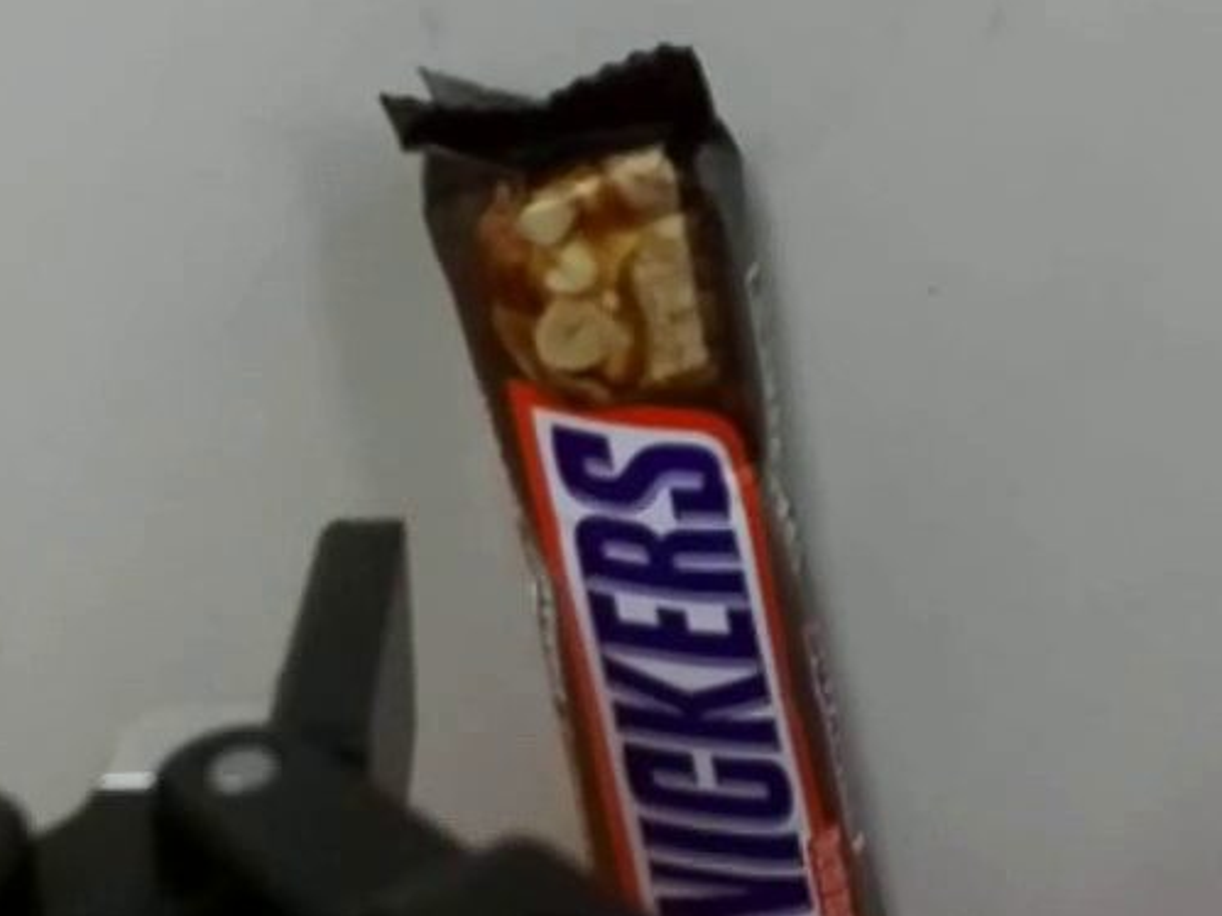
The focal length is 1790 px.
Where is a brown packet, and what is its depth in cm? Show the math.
Pixel: (586, 182)
Opposite edges: (531, 556), (781, 486)
Apparent size = √((781 - 531)² + (556 - 486)²) = 260 px
Actual size ≈ 2.8 cm
Distance from the camera = focal length × actual size / apparent size = 1790 × 2.8 / 260 = 19.3 cm
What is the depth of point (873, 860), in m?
0.221
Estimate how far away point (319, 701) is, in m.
0.124
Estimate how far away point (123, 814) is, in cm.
11.7
